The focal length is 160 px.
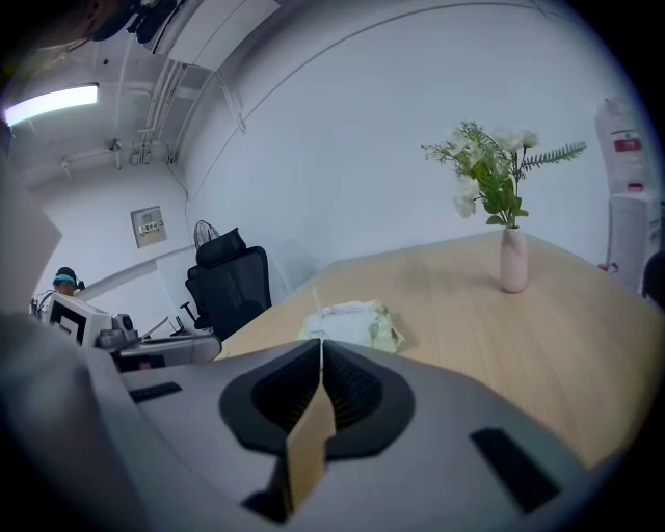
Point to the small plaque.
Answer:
(149, 221)

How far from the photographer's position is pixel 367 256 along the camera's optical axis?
851 mm

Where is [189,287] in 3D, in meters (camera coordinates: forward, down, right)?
(1.831, 0.321, -1.985)

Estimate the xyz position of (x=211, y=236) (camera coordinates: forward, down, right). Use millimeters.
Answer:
(1060, -225, -907)

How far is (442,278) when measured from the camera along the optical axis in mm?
355

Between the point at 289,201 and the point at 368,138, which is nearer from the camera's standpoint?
the point at 368,138

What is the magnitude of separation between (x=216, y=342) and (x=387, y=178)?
863mm

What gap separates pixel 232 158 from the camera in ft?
3.816

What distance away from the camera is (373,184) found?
737 millimetres

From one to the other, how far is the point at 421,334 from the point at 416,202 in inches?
26.21

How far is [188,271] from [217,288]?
170.6 cm

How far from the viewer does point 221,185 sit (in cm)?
135.3

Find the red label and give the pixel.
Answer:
[627,145]

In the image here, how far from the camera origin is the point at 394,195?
0.708 meters

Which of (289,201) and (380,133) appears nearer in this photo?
(380,133)

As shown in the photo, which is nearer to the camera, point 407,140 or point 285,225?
point 407,140

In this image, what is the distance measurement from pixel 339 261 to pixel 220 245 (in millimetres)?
719

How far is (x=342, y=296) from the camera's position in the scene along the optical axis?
470 mm

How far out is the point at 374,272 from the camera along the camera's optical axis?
57.7 cm
